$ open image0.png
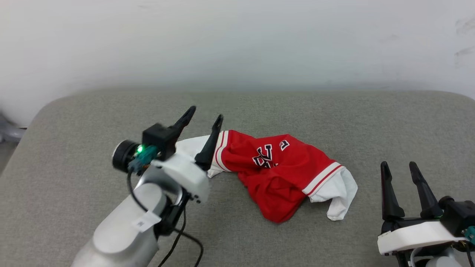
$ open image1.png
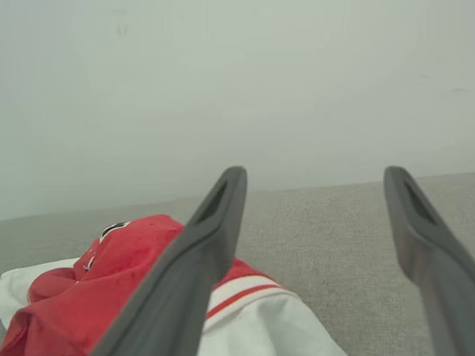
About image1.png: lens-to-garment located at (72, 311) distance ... 20.5cm
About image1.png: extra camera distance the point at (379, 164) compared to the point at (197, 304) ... 50.2cm
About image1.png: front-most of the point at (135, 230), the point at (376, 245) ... The point at (135, 230)
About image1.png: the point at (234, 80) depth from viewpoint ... 59.8cm
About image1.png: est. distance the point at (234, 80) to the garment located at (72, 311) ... 46.6cm
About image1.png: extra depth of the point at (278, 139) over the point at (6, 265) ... 13.6cm
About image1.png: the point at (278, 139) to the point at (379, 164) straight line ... 18.5cm
